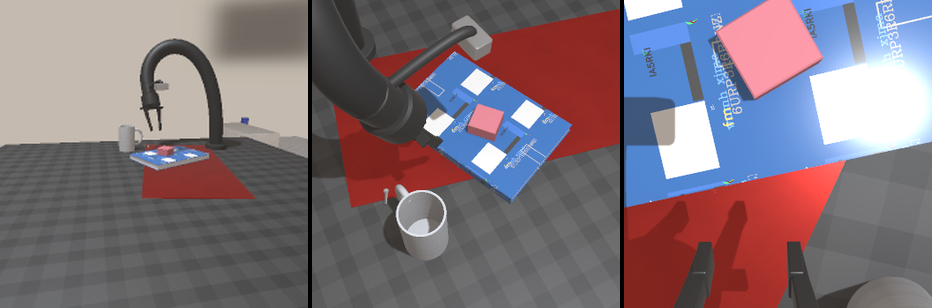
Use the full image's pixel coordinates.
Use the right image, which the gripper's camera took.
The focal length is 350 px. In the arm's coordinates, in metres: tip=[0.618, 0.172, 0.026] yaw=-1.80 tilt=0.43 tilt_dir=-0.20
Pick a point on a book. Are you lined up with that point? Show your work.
Book: pixel (687, 89)
Where the gripper would land: (758, 202)
Offset right in the picture ~ -0.043 m
Offset up in the picture ~ 0.079 m
Picture right, in the arm's axes = (cos(yaw), sin(yaw)) = (cos(-1.80), sin(-1.80)) = (-0.227, -0.974)
Picture up, in the arm's axes = (-sin(yaw), cos(yaw)) = (0.974, -0.227)
Move = offset right * picture right + offset up * picture up = -0.043 * (-0.227, -0.974) + 0.079 * (0.974, -0.227) = (0.087, 0.024) m
Target = tip + move = (0.618, 0.172) + (0.087, 0.024) = (0.705, 0.196) m
Length of the move = sqrt(0.087**2 + 0.024**2) = 0.090 m
Lined up (within 0.02 m)? 0.090 >= 0.02, so no
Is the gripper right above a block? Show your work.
Block: pixel (769, 45)
Where the gripper would land: (758, 202)
Offset right in the picture ~ 0.010 m
Offset up in the picture ~ 0.101 m
Picture right, in the arm's axes = (cos(yaw), sin(yaw)) = (cos(-1.80), sin(-1.80)) = (-0.227, -0.974)
Picture up, in the arm's axes = (-sin(yaw), cos(yaw)) = (0.974, -0.227)
Move = offset right * picture right + offset up * picture up = 0.010 * (-0.227, -0.974) + 0.101 * (0.974, -0.227) = (0.096, -0.033) m
Target = tip + move = (0.618, 0.172) + (0.096, -0.033) = (0.714, 0.139) m
Length of the move = sqrt(0.096**2 + (-0.033)**2) = 0.102 m
Lined up (within 0.02 m)? 0.102 >= 0.02, so no
